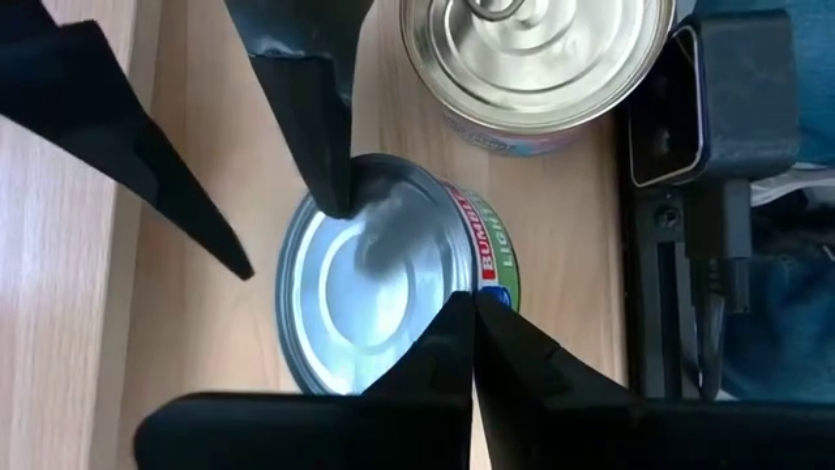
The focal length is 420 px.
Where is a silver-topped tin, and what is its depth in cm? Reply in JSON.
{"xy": [375, 266], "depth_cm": 13.4}
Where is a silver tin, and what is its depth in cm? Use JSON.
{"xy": [526, 73], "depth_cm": 13.2}
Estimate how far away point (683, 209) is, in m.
0.15
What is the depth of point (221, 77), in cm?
19.2
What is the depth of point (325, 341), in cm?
13.7
